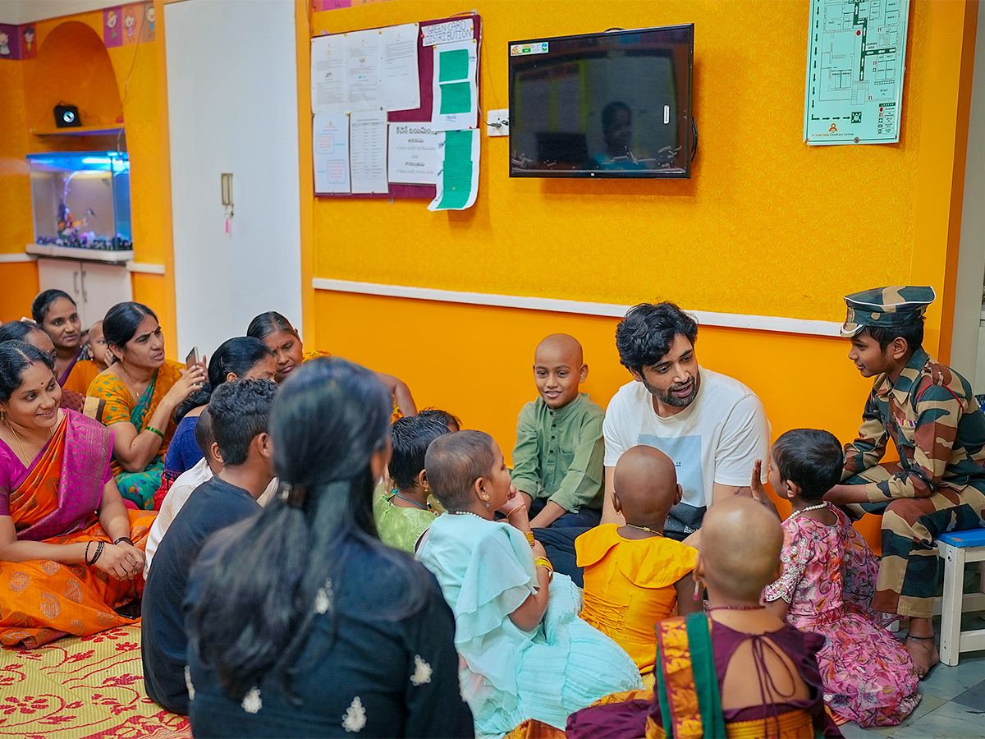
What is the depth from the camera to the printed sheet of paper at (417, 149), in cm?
449.6
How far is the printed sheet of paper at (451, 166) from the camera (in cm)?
430.9
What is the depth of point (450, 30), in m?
4.254
